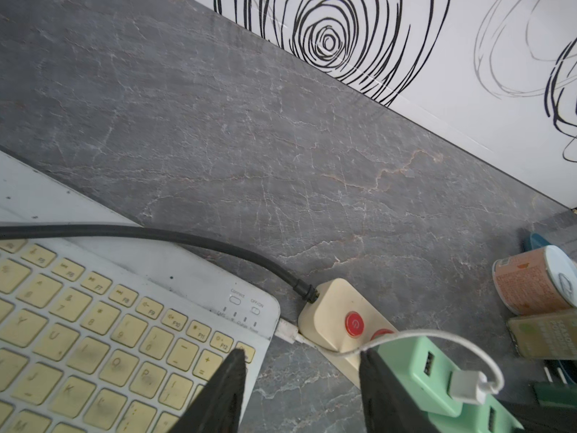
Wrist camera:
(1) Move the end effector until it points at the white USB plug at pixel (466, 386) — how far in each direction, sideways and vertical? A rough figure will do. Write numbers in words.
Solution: right by three inches, down by two inches
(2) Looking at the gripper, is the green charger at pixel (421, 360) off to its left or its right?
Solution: right
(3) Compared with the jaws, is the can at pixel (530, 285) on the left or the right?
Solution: right
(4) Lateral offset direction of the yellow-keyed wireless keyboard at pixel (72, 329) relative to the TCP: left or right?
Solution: left
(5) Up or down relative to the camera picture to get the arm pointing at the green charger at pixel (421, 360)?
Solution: down
